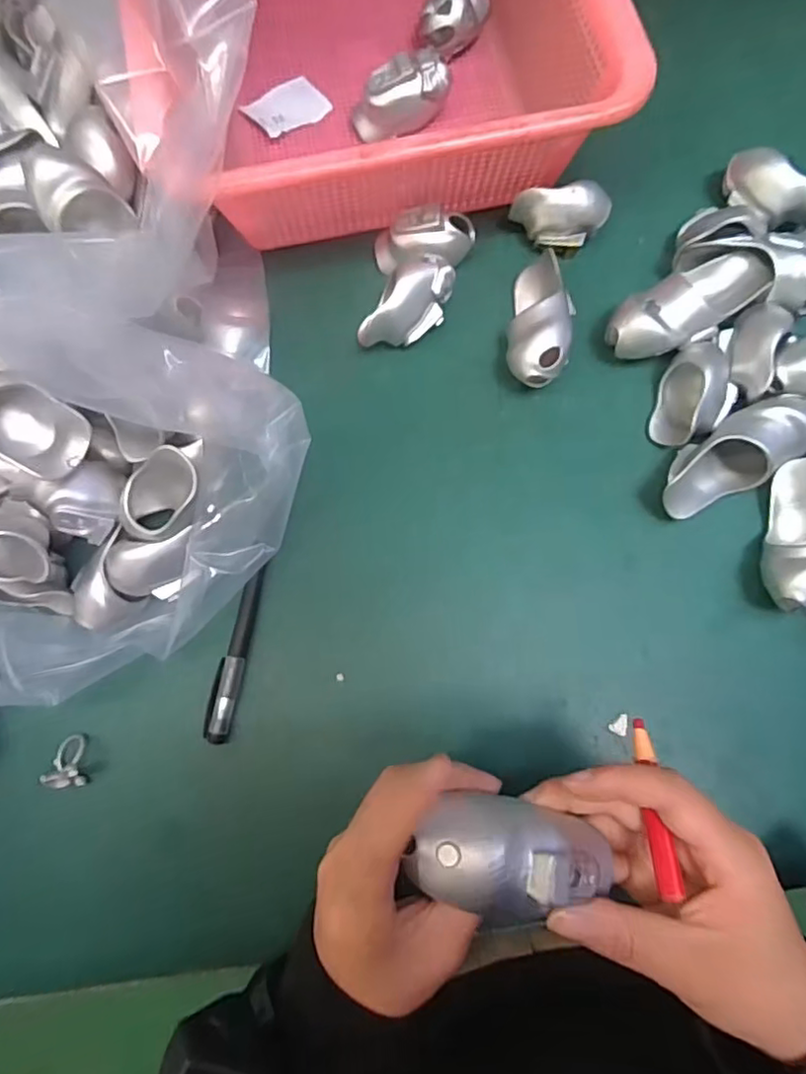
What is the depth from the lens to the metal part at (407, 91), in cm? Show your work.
Edge pixels: (354, 130), (448, 65)
Real span across the line of sight ≈ 7.2 cm
Span in the image = √((448 - 354)² + (130 - 65)²) = 114 px
Focal length ≈ 610 px
Depth = focal length · real span / span in the image = 610 · 7.2 / 114 = 38.5 cm
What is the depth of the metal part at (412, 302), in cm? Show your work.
Edge pixels: (441, 257), (388, 346)
Real span across the line of sight ≈ 6.0 cm
Span in the image = √((441 - 388)² + (346 - 257)²) = 104 px
Depth = focal length · real span / span in the image = 610 · 6.0 / 104 = 35.2 cm
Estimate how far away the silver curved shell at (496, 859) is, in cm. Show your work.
Edge pixels: (414, 831), (610, 892)
Real span across the line of sight ≈ 7.2 cm
Span in the image = √((610 - 414)² + (892 - 831)²) = 205 px
Depth = focal length · real span / span in the image = 610 · 7.2 / 205 = 21.4 cm
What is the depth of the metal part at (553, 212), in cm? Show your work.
Edge pixels: (507, 220), (612, 204)
Real span across the line of sight ≈ 6.4 cm
Span in the image = √((612 - 507)² + (220 - 204)²) = 106 px
Depth = focal length · real span / span in the image = 610 · 6.4 / 106 = 36.8 cm
